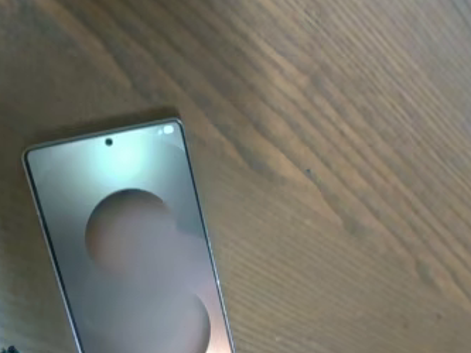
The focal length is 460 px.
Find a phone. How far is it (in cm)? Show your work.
Pixel: (112, 185)
Opposite edges: (67, 307), (215, 273)
Apparent size = √((215 − 67)² + (307 − 273)²) = 152 px
True size ≈ 7.6 cm
Distance = focal length × true size / apparent size = 460 × 7.6 / 152 = 23.0 cm
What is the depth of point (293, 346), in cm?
29.0
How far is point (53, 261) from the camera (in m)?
0.206
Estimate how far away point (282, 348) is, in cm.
28.5
